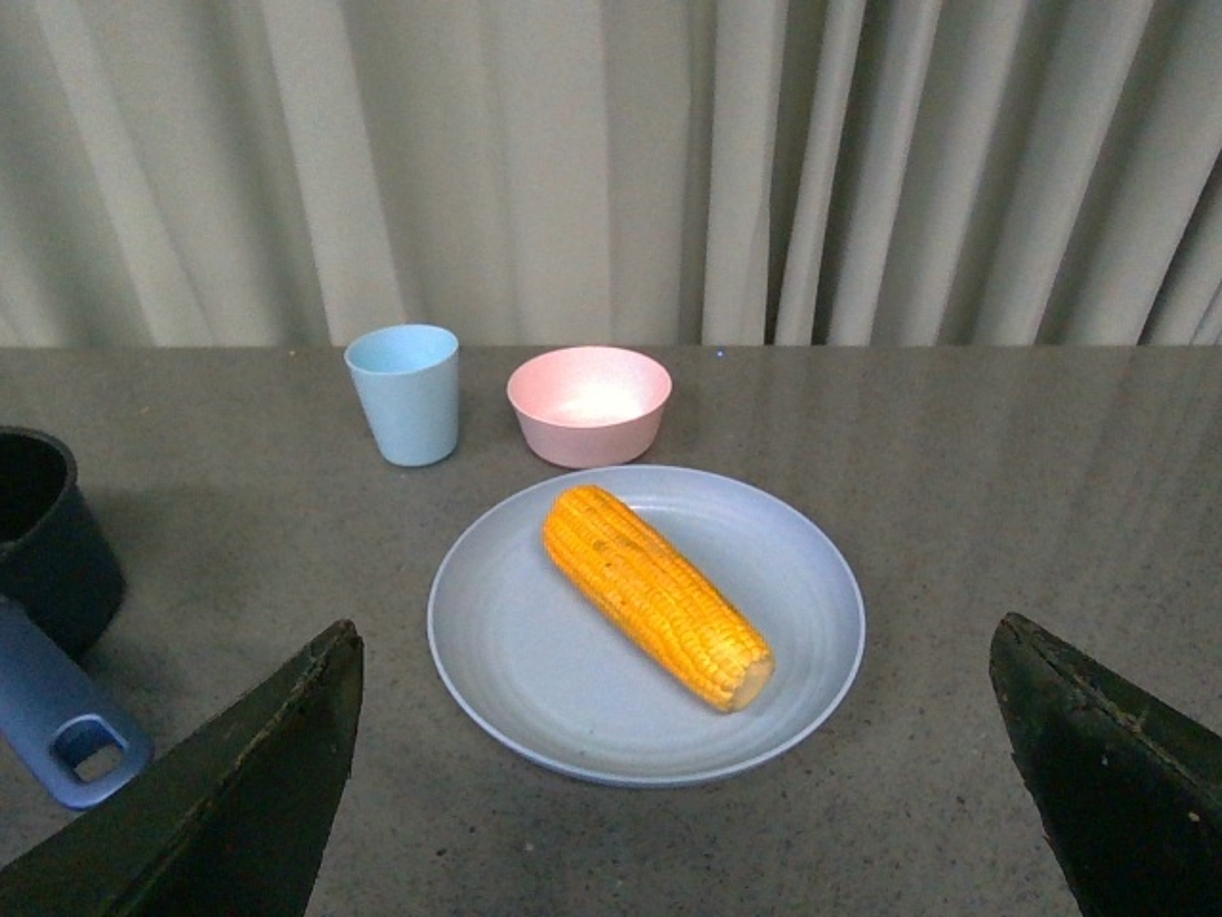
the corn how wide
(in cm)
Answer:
4.7 cm
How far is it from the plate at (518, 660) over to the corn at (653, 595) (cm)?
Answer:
8.0 cm
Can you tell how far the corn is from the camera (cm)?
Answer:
36.9 cm
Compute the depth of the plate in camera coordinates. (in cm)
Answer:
38.8 cm
